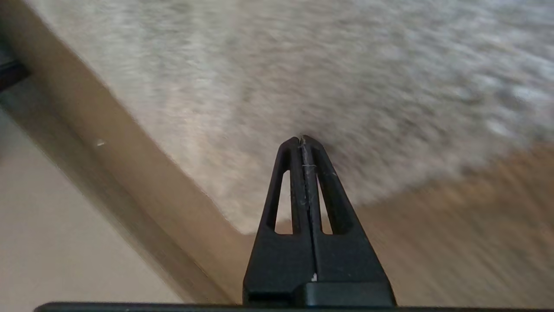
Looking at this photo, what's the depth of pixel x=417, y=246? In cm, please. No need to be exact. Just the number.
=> 15
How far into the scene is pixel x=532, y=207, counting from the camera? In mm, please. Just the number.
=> 102
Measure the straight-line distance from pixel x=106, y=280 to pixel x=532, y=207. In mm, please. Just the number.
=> 683
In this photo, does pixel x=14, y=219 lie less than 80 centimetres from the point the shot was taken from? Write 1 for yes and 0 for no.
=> 1
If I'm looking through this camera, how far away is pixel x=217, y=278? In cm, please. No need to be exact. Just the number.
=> 59
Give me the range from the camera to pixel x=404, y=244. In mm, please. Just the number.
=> 160
